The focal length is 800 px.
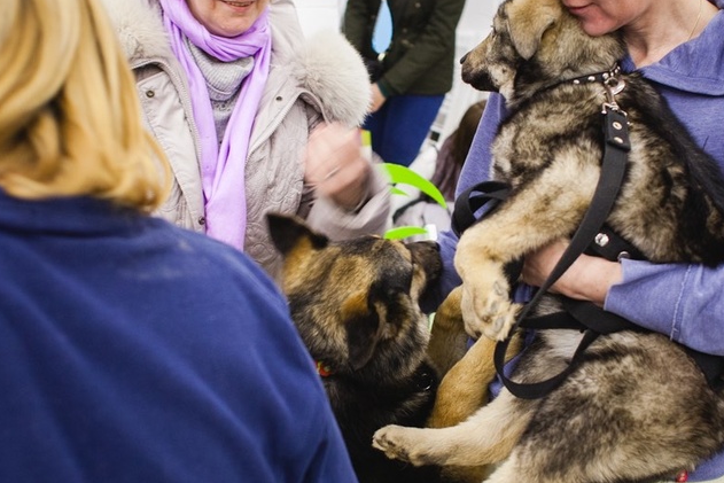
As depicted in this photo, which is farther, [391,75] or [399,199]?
[391,75]

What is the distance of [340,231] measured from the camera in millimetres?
2483

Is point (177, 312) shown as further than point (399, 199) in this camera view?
No

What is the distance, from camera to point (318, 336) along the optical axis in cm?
239

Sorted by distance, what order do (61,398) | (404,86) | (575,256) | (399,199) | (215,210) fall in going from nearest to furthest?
(61,398)
(575,256)
(215,210)
(399,199)
(404,86)

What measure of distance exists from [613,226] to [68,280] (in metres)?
1.42

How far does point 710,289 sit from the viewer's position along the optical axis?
1701 mm

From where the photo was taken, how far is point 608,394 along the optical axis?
6.45 feet

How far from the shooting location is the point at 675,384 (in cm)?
192

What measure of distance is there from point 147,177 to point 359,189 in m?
1.37

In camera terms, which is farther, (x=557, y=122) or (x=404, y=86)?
(x=404, y=86)

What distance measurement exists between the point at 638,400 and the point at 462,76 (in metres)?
1.14

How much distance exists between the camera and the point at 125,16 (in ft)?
7.05

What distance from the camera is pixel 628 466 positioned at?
1.90m

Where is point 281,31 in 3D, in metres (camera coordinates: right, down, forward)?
(-0.26, -0.68, 2.57)

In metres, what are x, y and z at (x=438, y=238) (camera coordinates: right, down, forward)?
(0.24, -0.01, 2.53)

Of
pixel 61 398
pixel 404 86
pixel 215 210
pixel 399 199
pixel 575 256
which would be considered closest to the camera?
pixel 61 398

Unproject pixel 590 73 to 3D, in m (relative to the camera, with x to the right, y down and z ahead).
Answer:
(0.60, -0.44, 2.10)

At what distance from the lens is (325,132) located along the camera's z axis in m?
2.31

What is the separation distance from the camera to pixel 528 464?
1991mm

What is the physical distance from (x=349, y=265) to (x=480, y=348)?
18.2 inches

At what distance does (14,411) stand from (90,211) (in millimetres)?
240

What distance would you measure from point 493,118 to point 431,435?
900mm
